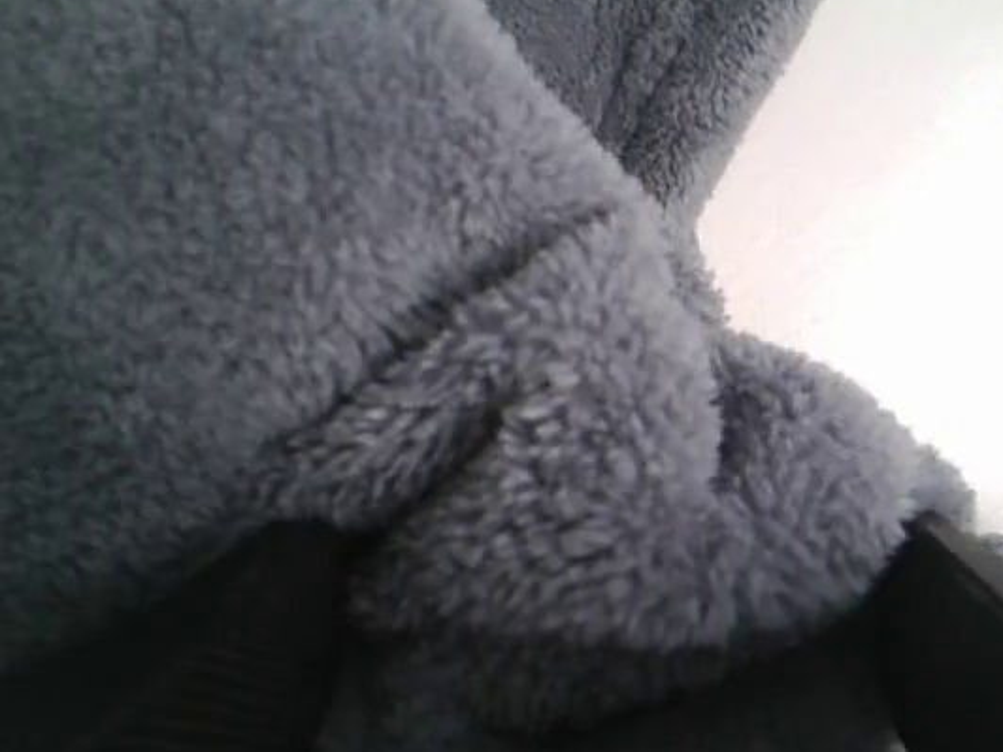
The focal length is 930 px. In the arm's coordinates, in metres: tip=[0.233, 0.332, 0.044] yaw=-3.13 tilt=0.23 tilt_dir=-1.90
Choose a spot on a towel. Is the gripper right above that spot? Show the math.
Towel: at (568, 460)
Spot straight below the gripper: (613, 625)
Gap right in the picture ≈ -0.008 m
Gap up in the picture ≈ 0.027 m
Picture right, in the arm's axes = (cos(yaw), sin(yaw)) = (cos(-3.13), sin(-3.13)) = (-1.000, -0.012)
Picture up, in the arm's axes = (-sin(yaw), cos(yaw)) = (0.012, -1.000)
Move = gap right * picture right + gap up * picture up = -0.008 * (-1.000, -0.012) + 0.027 * (0.012, -1.000) = (0.008, -0.027) m
New position = tip + move = (0.233, 0.332) + (0.008, -0.027) = (0.241, 0.305) m
Length of the move = sqrt(0.008^2 + (-0.027)^2) = 0.028 m
Lined up (within 0.02 m)? 0.028 >= 0.02, so no
